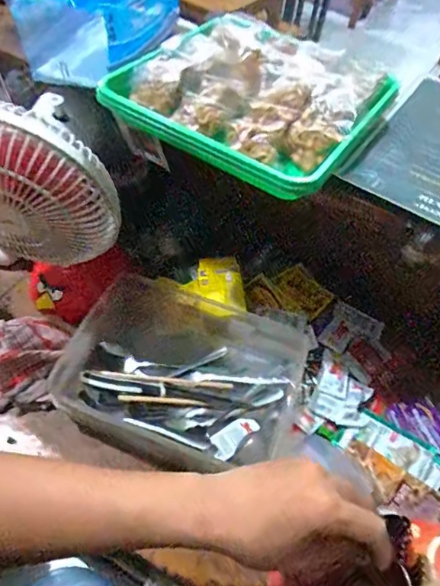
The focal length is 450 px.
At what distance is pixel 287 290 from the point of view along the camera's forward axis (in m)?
0.706

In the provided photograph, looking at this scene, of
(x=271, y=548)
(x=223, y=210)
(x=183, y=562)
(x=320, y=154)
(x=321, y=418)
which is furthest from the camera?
(x=223, y=210)

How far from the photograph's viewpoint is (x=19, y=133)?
1.330 ft

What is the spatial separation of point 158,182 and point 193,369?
0.831 ft

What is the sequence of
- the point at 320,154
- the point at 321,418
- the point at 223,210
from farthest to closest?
the point at 223,210 > the point at 321,418 > the point at 320,154

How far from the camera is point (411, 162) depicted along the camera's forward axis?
1.511 feet

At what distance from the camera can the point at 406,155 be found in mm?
470

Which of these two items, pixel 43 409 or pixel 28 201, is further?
pixel 43 409

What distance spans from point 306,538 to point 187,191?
457mm

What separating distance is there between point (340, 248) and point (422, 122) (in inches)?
8.32

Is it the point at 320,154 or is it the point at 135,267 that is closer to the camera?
the point at 320,154

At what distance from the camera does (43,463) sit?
1.099 ft

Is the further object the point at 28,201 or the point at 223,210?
the point at 223,210

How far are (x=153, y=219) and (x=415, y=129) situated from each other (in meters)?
0.352

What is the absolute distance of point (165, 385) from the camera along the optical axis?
23.09 inches

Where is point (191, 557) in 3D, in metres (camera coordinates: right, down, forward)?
(-0.032, 0.296, 0.507)

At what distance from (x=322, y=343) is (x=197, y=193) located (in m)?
0.275

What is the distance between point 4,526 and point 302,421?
0.358m

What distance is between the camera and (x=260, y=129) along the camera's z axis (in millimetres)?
419

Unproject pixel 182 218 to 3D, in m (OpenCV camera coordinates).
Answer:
(-0.054, -0.108, 0.659)

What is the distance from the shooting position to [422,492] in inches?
19.71

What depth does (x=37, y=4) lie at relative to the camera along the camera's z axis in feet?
1.567

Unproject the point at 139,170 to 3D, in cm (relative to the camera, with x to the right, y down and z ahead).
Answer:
(-10.2, -15.5, 57.6)
